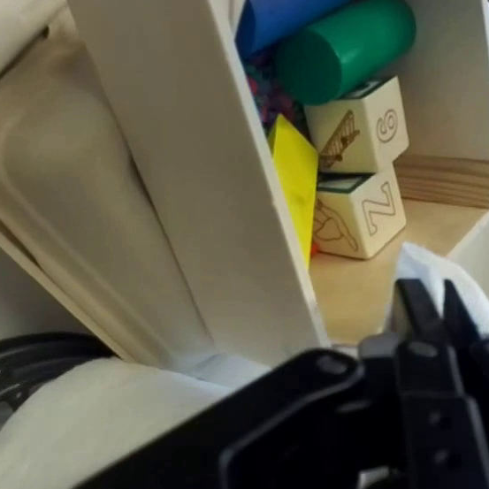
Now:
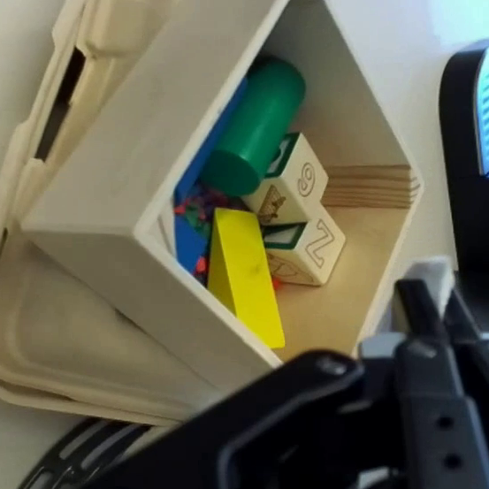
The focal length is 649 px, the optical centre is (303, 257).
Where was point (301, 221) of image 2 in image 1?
[366, 171]
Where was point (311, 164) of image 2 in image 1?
[396, 114]
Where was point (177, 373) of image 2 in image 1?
[169, 283]
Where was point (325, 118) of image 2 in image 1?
[423, 85]
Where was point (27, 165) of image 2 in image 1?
out of view
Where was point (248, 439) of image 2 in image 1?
on the gripper
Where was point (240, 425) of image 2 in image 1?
on the gripper
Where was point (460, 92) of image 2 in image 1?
out of view
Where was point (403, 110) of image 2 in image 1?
hidden
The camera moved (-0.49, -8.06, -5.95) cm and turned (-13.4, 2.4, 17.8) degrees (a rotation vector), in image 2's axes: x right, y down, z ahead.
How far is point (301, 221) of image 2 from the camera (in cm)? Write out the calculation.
Match in image 1: (366, 171)
Lens distortion: small
Without the rotation = (366, 171) rotated by (13.4, -2.4, -17.8) degrees = (287, -1)
Disparity in y = -1 - 221 = -222 px
Pixels from centre = -1 - 257 = -258 px
Depth = (focal length · move down - pixels from centre · move ahead) / disparity = (649 · (-8.06) - (-258) · (-5.95)) / (-222) = (-5230.94 - 1535.1) / (-222) = -6766.04 / (-222) = 30.5 cm
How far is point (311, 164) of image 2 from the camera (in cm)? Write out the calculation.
Match in image 1: (396, 114)
Lens distortion: small
Without the rotation = (396, 114) rotated by (13.4, -2.4, -17.8) degrees = (299, -74)
Disparity in y = -74 - 164 = -238 px
Pixels from centre = -74 - 257 = -331 px
Depth = (focal length · move down - pixels from centre · move ahead) / disparity = (649 · (-8.06) - (-331) · (-5.95)) / (-238) = (-5230.94 - 1969.45) / (-238) = -7200.39 / (-238) = 30.3 cm
